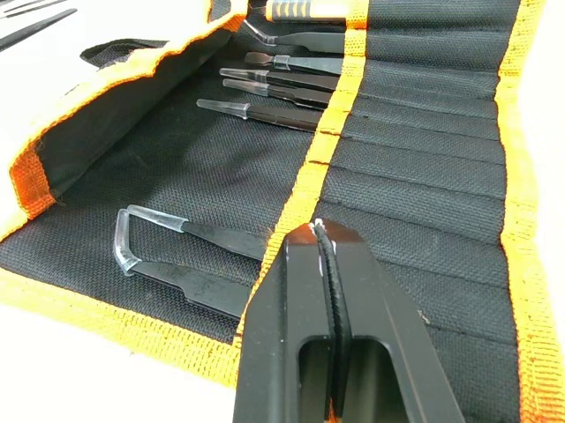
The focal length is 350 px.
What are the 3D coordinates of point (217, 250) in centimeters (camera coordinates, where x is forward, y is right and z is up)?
(11.1, -2.1, -1.4)

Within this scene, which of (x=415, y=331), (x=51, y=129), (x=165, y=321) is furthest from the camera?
(x=51, y=129)

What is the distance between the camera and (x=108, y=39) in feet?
0.72

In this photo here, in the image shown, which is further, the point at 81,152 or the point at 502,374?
the point at 81,152

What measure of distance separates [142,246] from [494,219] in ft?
0.36

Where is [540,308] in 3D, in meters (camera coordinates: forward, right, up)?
(0.086, 0.065, -0.026)

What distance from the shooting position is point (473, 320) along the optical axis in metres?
0.09

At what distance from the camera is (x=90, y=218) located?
4.65 inches

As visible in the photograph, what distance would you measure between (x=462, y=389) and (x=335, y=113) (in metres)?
0.10

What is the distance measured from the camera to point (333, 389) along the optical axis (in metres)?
0.06

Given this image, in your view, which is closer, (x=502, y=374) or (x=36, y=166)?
(x=502, y=374)

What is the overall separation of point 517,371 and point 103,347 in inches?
4.12

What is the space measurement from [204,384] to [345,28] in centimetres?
15.6

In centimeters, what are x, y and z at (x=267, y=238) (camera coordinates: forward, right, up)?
(11.1, -0.5, -1.0)

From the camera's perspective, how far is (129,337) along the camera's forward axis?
0.302 ft

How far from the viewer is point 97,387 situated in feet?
0.29

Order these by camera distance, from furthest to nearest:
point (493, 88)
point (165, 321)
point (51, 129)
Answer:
point (493, 88)
point (51, 129)
point (165, 321)

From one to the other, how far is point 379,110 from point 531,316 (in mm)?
90

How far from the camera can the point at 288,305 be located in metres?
0.06

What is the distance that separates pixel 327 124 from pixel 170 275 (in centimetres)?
8.1

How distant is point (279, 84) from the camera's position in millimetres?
160

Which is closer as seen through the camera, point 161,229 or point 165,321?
point 165,321

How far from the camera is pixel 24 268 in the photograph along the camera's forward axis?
10.4cm
